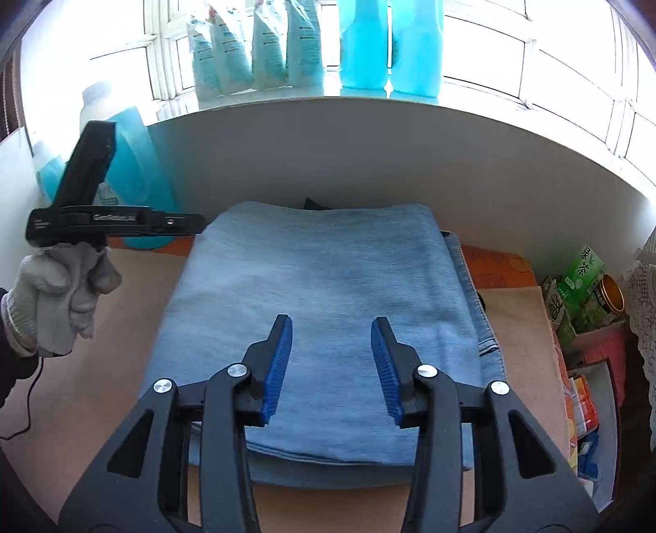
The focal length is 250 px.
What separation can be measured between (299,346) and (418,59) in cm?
34.0

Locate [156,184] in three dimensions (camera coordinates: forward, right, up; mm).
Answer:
(279, -241, 107)

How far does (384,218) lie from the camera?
23.8cm

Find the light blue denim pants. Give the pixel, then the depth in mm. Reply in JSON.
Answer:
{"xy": [324, 295], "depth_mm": 185}

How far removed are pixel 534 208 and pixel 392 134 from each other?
0.714ft

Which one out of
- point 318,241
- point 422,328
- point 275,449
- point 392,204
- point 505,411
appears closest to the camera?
point 505,411

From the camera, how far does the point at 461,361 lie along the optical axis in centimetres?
12.3

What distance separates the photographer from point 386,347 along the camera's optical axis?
0.287 feet

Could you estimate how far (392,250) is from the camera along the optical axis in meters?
0.206

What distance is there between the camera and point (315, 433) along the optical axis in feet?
0.374

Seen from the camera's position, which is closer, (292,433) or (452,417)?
(452,417)

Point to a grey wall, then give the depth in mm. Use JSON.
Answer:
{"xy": [369, 164], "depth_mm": 270}

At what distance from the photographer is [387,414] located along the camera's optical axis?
11.3cm

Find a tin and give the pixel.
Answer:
[612,294]

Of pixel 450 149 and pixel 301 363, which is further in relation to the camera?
pixel 450 149

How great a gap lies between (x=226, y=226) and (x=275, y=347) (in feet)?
0.614

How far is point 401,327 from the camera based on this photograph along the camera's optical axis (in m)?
0.152

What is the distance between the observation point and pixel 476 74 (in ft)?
2.129

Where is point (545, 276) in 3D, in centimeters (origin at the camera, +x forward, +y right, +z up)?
(31.3, 36.9, -2.6)

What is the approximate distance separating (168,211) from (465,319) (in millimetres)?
388
